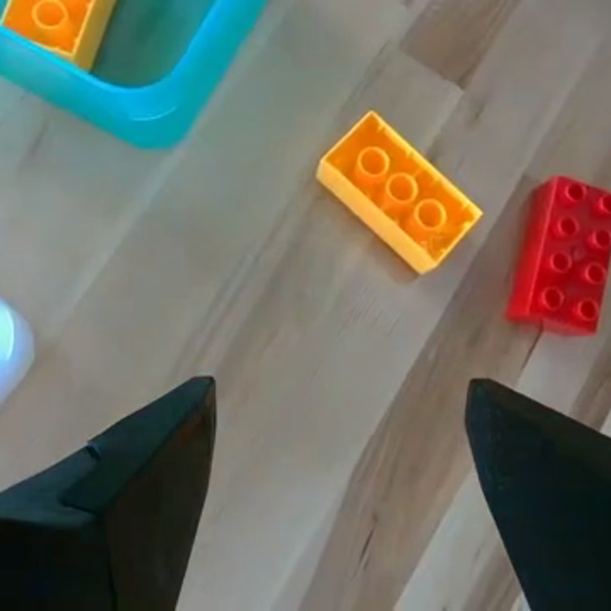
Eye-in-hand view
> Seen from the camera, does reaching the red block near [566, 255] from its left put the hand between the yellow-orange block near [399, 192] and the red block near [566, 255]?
yes
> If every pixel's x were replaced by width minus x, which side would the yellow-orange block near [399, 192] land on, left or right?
left
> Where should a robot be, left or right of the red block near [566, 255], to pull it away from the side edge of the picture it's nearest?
left
